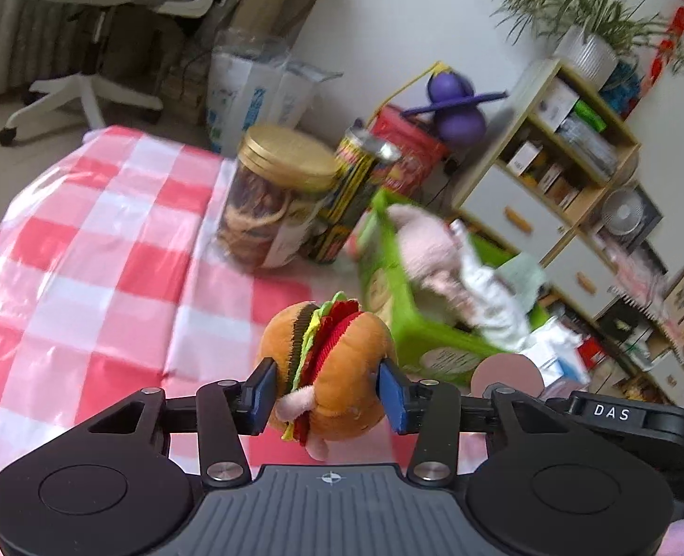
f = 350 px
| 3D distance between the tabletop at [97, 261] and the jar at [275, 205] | 149 mm. |
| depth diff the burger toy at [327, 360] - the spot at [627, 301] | -910 mm. |
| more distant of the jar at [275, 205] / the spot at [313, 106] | The spot at [313, 106]. |
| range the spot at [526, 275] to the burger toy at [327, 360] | 355 mm. |
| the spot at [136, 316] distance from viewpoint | 213 mm. |
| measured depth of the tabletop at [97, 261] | 224 mm. |
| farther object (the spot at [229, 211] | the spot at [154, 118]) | The spot at [154, 118]. |
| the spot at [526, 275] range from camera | 394 mm. |
